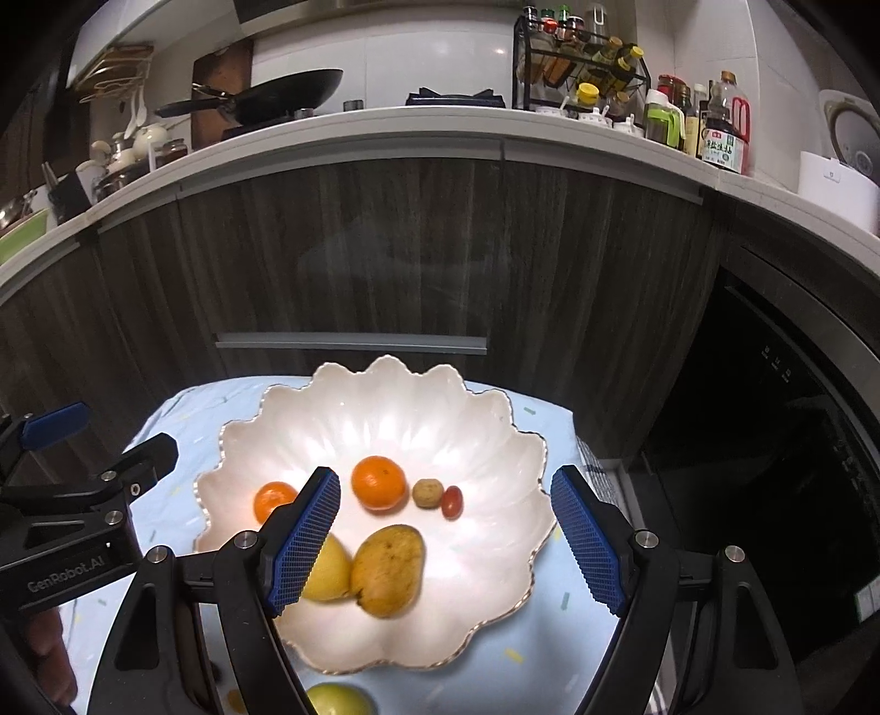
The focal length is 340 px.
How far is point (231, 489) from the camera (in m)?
0.24
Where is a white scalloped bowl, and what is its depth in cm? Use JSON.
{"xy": [385, 407], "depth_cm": 34.2}
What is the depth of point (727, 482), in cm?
39.7
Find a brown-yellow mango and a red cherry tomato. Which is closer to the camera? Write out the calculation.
Brown-yellow mango: pixel (388, 569), depth ≈ 20.4 cm
Red cherry tomato: pixel (452, 501), depth ≈ 27.3 cm
Depths: 20.4 < 27.3
Closer: brown-yellow mango
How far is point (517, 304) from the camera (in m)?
0.56
